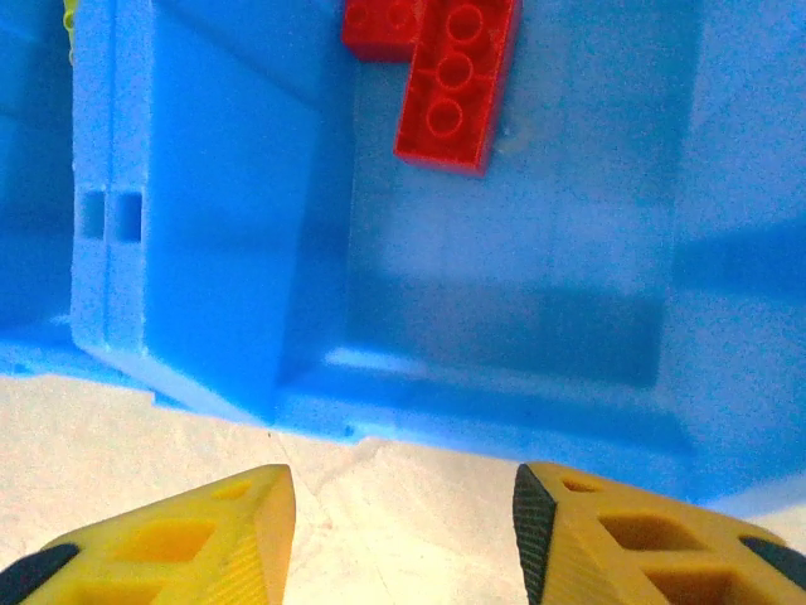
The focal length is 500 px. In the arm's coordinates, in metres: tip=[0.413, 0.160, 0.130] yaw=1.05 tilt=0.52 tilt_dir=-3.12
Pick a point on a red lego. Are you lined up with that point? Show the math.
Red lego: pixel (462, 56)
Spot straight below the gripper: (461, 412)
Gap right in the image ≈ -0.001 m
Gap up in the image ≈ 0.119 m
Image right, in the arm's axes = (cos(yaw), sin(yaw)) = (cos(1.05), sin(1.05)) = (0.498, 0.867)
Image up, in the arm's axes = (-sin(yaw), cos(yaw)) = (-0.867, 0.498)
Move = gap right · image right + gap up · image up = -0.001 · (0.498, 0.867) + 0.119 · (-0.867, 0.498) = (-0.104, 0.058) m
Target = tip + move = (0.413, 0.160) + (-0.104, 0.058) = (0.309, 0.218) m
Length of the move = √((-0.104)² + 0.058²) = 0.119 m
Lined up (within 0.02 m)? 0.119 ≥ 0.02, so no
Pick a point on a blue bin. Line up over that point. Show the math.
Blue bin: pixel (588, 308)
Spot straight below the gripper: (461, 412)
Gap right in the image ≈ 0.041 m
Gap up in the image ≈ 0.031 m
Image right, in the arm's axes = (cos(yaw), sin(yaw)) = (cos(1.05), sin(1.05)) = (0.498, 0.867)
Image up, in the arm's axes = (-sin(yaw), cos(yaw)) = (-0.867, 0.498)
Move = gap right · image right + gap up · image up = 0.041 · (0.498, 0.867) + 0.031 · (-0.867, 0.498) = (-0.006, 0.051) m
Target = tip + move = (0.413, 0.160) + (-0.006, 0.051) = (0.407, 0.211) m
Length of the move = √((-0.006)² + 0.051²) = 0.051 m
Lined up to begin with (within 0.02 m)? 0.051 ≥ 0.02, so no
